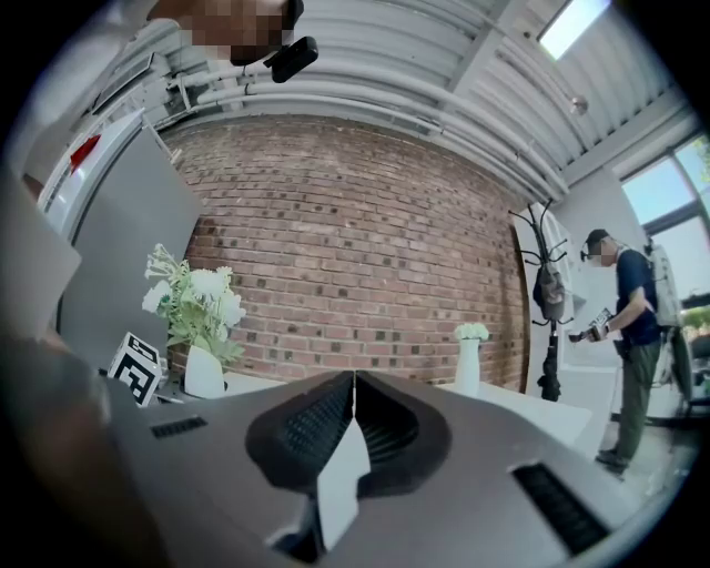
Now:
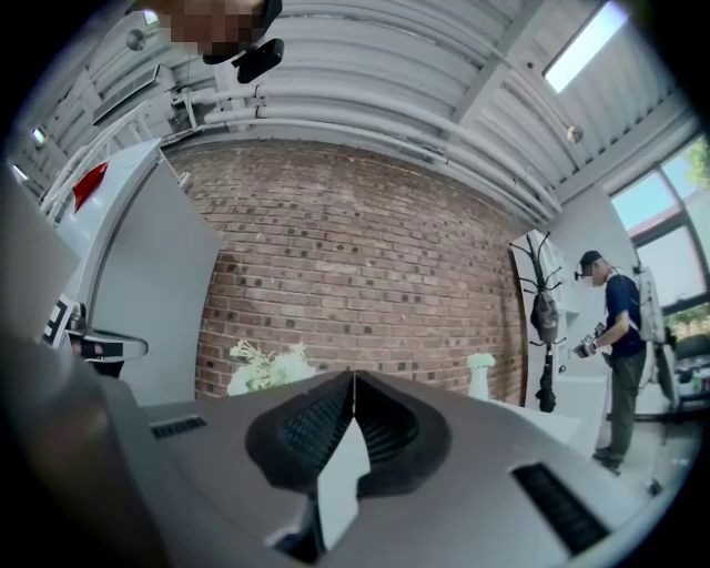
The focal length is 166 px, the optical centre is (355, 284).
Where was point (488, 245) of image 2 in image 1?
[487, 217]
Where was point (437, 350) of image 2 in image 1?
[423, 321]
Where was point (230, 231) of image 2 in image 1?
[213, 197]
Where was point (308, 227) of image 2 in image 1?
[288, 190]
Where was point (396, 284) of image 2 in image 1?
[378, 246]
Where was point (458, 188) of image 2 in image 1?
[456, 159]
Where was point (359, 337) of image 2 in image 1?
[333, 300]
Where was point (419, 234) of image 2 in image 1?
[408, 199]
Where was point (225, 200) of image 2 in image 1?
[212, 171]
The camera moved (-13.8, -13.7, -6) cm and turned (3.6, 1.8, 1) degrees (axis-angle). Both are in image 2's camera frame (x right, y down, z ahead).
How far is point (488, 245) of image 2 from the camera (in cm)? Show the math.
Same point in image 1: (487, 217)
Lens distortion: too large to triangulate
Depth ≈ 116.0 cm
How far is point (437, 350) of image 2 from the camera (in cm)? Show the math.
Same point in image 1: (423, 321)
Lens distortion: too large to triangulate
Depth ≈ 82.7 cm
